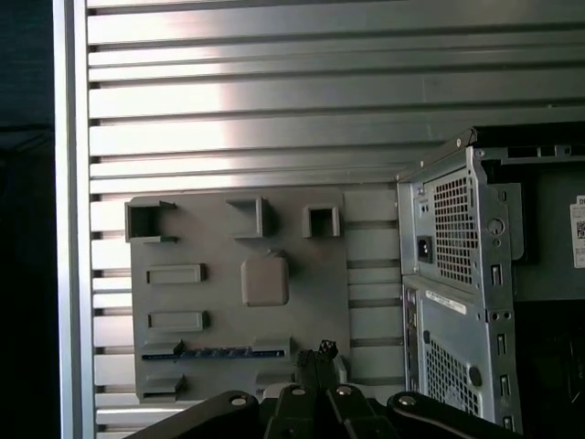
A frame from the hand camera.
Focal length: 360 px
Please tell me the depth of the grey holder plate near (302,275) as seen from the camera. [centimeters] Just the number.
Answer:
36.5
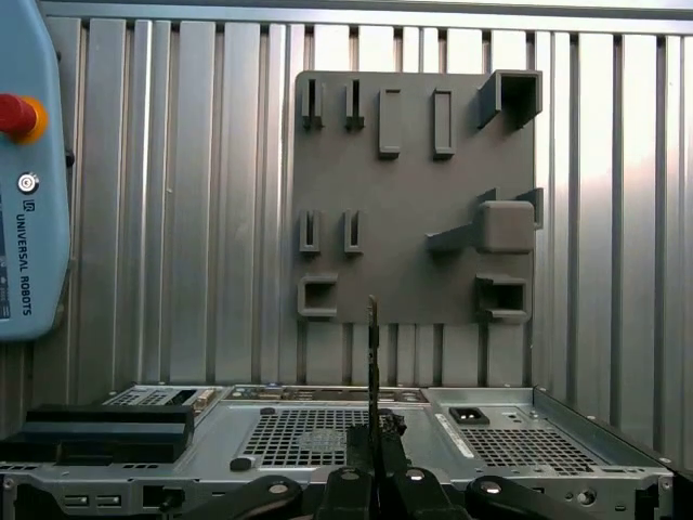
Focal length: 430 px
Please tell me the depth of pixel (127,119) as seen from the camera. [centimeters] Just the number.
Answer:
37.2
